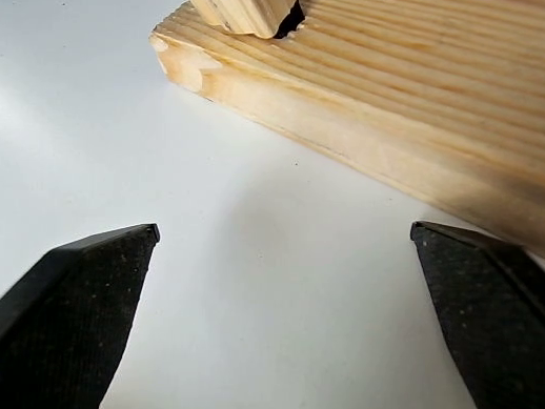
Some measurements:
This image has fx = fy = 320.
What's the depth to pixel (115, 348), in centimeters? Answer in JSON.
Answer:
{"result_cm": 7.6}
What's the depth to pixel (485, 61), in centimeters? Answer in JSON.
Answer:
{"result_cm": 9.5}
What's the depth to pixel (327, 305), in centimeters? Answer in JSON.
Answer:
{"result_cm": 9.6}
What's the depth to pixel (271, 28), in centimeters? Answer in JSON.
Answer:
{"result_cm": 11.7}
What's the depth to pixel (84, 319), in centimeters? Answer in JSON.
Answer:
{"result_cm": 6.5}
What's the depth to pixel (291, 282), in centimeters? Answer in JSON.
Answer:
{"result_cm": 10.2}
